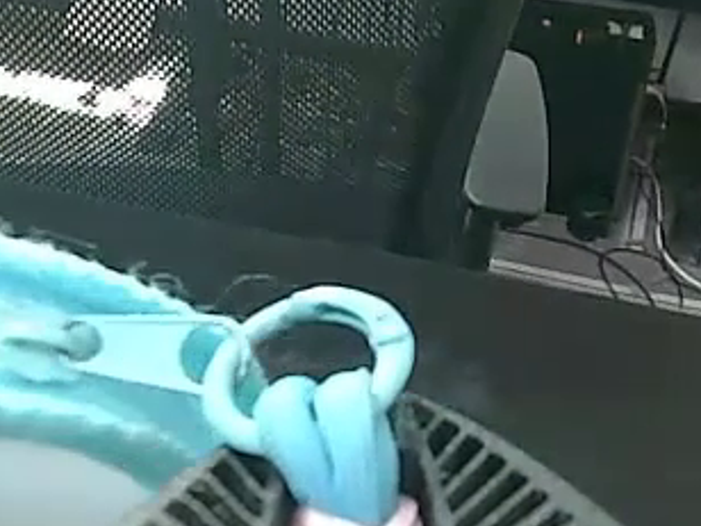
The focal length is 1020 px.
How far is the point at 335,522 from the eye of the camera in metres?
0.12

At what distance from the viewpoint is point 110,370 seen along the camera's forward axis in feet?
0.51

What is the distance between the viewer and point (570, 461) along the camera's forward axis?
1.240ft

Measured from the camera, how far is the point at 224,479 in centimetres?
11.8

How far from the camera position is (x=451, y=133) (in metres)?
0.52

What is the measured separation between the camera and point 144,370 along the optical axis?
0.15m

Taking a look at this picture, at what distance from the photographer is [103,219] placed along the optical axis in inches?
19.53

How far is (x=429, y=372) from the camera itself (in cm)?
41.5

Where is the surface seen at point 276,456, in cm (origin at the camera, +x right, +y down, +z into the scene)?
(-0.8, 2.2, 11.9)

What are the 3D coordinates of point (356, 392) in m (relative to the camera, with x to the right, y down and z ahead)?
(0.001, 0.015, 0.121)

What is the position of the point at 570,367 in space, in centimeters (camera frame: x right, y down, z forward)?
(9.0, 4.3, 41.6)

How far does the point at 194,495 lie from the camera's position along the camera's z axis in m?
0.11
